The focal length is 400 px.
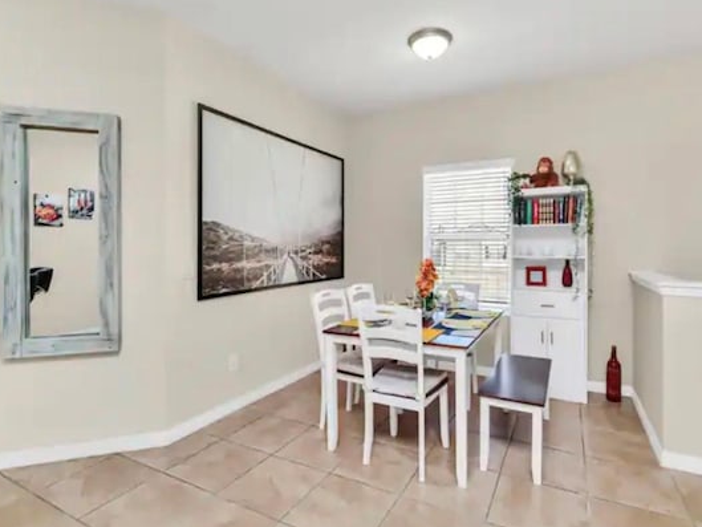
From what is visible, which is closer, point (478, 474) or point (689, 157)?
point (478, 474)

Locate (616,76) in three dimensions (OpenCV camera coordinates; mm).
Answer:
(2117, -1491, 3089)

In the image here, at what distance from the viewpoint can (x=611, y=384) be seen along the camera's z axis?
3.05m

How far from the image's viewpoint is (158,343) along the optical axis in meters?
2.56

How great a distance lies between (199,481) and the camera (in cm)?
214

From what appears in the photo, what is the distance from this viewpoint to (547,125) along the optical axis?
3.37m

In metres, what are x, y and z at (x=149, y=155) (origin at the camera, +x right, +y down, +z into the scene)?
(-1.21, -0.65, 2.51)

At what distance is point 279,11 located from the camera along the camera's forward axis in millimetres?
2454

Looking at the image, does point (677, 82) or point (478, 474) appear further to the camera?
point (677, 82)

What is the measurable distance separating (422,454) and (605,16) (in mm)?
2784

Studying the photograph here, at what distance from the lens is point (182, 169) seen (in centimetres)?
265

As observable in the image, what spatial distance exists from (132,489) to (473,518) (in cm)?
166

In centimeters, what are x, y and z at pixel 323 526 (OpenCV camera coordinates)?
(-12, 113, 176)

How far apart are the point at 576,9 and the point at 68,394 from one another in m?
3.72

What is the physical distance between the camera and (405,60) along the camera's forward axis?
9.95 feet

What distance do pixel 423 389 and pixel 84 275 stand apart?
203 cm

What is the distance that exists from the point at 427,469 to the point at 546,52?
2.91 metres

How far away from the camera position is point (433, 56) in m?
2.64

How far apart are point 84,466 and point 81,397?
0.37m

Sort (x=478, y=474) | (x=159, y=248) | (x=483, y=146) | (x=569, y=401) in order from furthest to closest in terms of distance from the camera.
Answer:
1. (x=483, y=146)
2. (x=569, y=401)
3. (x=159, y=248)
4. (x=478, y=474)

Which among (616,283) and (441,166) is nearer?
(616,283)

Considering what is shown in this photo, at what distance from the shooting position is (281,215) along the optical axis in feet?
11.4

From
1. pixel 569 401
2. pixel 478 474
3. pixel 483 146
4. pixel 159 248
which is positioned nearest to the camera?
pixel 478 474
